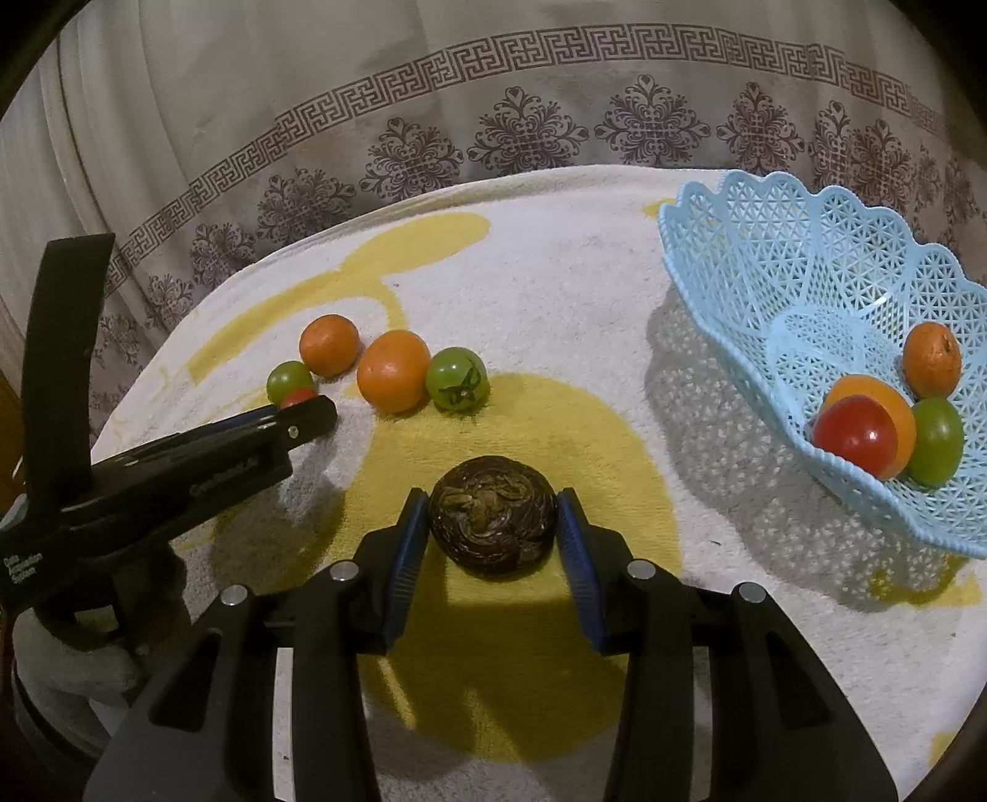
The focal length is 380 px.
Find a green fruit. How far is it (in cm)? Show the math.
Location: (457, 382)
Opposite edges: (448, 348), (464, 411)
Apparent size = √((464 - 448)² + (411 - 348)²) = 65 px
Actual size ≈ 2.8 cm
Depth = focal length × actual size / apparent size = 380 × 2.8 / 65 = 16.4 cm
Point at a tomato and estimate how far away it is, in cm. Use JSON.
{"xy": [289, 377], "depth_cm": 19.5}
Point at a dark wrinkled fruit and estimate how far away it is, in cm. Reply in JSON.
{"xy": [491, 511], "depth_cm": 10.7}
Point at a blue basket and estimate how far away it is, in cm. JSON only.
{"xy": [803, 290], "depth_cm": 14.7}
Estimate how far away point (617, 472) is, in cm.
12.8
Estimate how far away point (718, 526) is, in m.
0.10
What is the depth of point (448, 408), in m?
0.17
